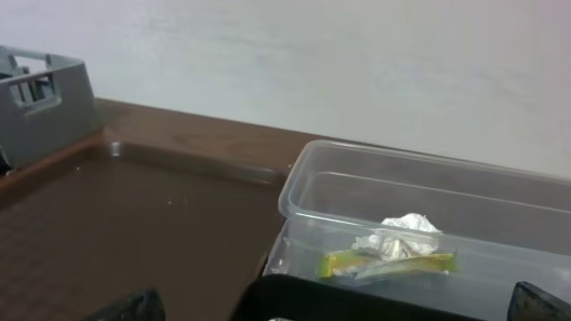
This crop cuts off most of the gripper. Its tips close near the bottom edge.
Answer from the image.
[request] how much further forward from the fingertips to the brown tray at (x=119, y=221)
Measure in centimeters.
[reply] Something like 24.5 centimeters.
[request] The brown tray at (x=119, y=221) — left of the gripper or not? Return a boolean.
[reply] True
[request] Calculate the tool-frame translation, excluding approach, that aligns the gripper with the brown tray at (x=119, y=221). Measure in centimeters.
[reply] You'd move 22.1 centimeters to the left and 11.2 centimeters down.
